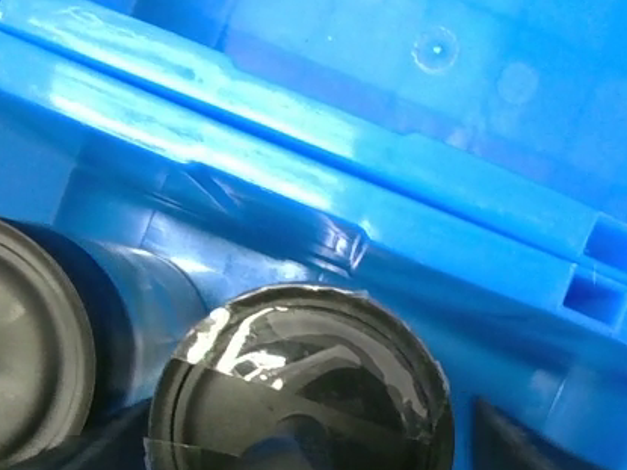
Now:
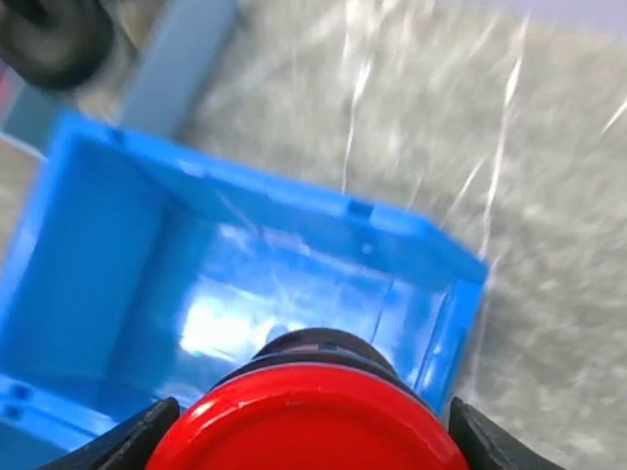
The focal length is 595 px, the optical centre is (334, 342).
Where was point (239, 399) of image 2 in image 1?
moved
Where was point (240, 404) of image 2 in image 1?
moved
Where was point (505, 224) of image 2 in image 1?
out of view
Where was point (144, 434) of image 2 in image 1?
on the gripper
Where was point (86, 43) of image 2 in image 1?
out of view
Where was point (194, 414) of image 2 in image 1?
moved
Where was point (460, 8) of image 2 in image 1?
out of view
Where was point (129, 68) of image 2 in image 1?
out of view
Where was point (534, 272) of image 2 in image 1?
out of view
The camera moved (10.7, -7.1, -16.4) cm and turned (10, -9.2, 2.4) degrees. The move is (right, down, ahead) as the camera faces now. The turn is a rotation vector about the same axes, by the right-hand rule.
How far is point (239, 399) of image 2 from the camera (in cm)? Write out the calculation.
Same point in image 1: it moved, so can't triangulate
Depth by eye: about 10.0 cm
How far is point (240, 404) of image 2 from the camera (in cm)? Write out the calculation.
Same point in image 1: it moved, so can't triangulate
Depth by eye: about 10.0 cm
